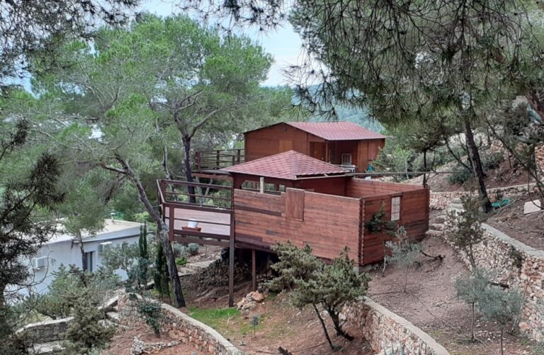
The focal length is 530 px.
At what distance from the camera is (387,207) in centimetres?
1053

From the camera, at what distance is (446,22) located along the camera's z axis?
4.73m

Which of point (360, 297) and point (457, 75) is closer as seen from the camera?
point (457, 75)

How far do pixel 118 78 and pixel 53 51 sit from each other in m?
8.05

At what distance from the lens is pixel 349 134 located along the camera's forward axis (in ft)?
64.6

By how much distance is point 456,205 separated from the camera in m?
13.0

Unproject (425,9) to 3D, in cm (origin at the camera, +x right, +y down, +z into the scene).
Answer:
(133, -145, 457)

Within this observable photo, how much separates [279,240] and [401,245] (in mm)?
2493

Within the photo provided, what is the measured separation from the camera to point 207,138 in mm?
21703

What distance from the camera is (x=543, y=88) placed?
20.0 feet

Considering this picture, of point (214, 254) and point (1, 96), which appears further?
point (214, 254)

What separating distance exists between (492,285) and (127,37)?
34.1 ft

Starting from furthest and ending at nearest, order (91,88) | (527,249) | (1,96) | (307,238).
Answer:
(91,88), (307,238), (527,249), (1,96)

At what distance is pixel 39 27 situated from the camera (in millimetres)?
4590

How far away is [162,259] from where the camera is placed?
12.7 m

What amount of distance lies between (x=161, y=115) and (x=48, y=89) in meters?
3.99

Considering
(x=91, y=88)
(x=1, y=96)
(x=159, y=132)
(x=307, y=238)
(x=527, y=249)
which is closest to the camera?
(x=1, y=96)

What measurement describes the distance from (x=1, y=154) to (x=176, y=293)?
8.28m

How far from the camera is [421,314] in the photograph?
24.6 feet

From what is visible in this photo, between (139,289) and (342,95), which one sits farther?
(139,289)

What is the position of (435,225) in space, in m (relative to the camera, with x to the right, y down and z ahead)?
(3.68, 1.09, 11.91)

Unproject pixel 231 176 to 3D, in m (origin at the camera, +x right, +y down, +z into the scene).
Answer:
(-0.98, -0.03, 12.97)

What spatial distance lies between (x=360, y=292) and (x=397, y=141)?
40.9 ft
